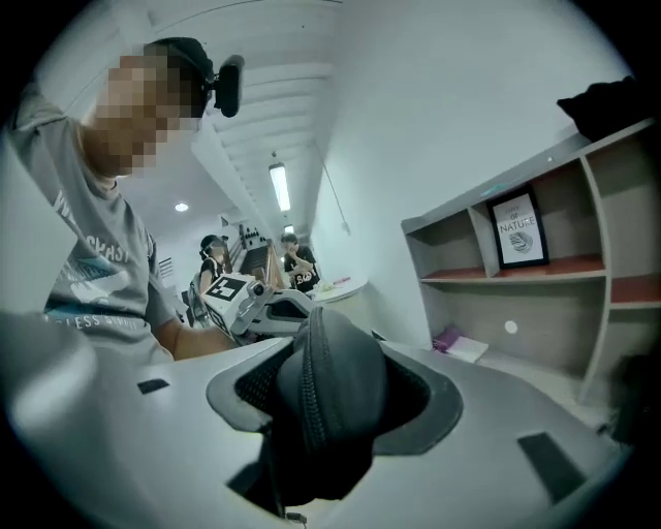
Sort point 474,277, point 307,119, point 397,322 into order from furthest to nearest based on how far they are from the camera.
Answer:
point 307,119
point 397,322
point 474,277

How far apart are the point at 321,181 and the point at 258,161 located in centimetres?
91.7

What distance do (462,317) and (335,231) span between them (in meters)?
1.798

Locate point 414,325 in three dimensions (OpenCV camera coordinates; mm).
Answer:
(573, 416, 942)

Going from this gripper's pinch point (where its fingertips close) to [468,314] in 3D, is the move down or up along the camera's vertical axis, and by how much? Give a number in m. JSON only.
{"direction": "down", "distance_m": 0.160}

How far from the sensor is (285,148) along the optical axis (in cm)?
174.5

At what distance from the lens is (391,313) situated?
1212 mm

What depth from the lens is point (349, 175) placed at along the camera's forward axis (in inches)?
48.09

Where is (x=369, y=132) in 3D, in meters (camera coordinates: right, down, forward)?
(0.241, -0.809, 0.777)

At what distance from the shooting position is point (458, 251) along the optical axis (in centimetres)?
51.6

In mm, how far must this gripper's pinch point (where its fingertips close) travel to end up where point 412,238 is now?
660

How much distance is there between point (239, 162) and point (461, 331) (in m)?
2.676

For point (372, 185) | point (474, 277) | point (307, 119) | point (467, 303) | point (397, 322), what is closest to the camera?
point (474, 277)

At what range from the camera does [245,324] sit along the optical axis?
198 mm

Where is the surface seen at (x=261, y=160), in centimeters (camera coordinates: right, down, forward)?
(-92.7, -141.5, 180.0)

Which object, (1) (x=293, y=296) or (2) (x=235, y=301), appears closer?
(2) (x=235, y=301)

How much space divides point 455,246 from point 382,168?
0.599 m

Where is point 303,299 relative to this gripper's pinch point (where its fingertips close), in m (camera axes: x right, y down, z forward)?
(-0.034, 0.000, 0.128)

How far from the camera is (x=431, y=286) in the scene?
0.624 m

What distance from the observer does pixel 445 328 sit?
2.038 ft

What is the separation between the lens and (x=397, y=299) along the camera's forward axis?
1.082 metres

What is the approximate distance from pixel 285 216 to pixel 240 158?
2180mm

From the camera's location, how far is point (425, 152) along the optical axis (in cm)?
50.4

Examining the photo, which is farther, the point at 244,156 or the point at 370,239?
the point at 244,156

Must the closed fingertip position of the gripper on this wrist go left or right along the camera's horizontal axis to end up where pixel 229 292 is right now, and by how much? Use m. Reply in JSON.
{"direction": "left", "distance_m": 0.147}

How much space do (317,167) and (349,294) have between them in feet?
6.057

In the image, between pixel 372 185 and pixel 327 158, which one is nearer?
pixel 372 185
